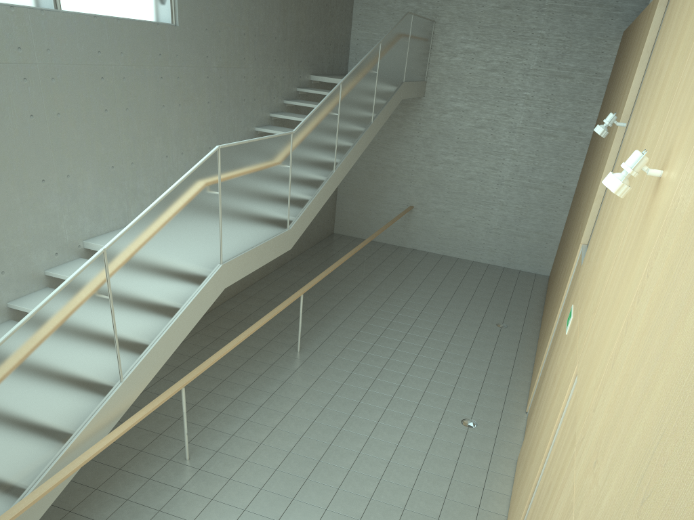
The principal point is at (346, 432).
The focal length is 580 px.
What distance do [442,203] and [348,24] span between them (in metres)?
3.58

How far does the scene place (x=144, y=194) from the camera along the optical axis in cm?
647

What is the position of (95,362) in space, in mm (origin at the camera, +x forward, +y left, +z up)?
(4124, 1799, 499)

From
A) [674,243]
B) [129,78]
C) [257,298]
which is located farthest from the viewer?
[257,298]

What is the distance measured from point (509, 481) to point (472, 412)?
1.29 m

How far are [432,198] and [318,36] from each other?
3583mm

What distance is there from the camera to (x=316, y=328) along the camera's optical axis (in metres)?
8.42

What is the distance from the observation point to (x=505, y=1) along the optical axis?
9730mm

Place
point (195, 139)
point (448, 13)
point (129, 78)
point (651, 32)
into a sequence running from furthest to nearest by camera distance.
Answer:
1. point (448, 13)
2. point (195, 139)
3. point (129, 78)
4. point (651, 32)

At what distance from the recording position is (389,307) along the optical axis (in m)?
9.41

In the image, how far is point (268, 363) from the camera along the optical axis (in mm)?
7375

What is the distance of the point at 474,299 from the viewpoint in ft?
33.2

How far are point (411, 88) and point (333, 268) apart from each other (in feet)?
13.9

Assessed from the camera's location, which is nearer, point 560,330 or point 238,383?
point 560,330

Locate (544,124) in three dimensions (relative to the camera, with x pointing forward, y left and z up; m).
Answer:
(10.43, -3.58, 5.57)

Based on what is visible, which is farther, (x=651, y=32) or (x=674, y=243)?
(x=651, y=32)

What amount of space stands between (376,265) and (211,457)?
6816 millimetres

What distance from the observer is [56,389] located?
12.5 feet

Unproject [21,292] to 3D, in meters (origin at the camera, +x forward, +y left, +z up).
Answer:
(5.24, 2.96, 1.27)

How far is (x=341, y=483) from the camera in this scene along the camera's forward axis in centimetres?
550

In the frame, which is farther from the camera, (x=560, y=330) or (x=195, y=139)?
(x=195, y=139)

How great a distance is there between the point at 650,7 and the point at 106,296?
5.69 m

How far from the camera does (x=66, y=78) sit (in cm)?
508
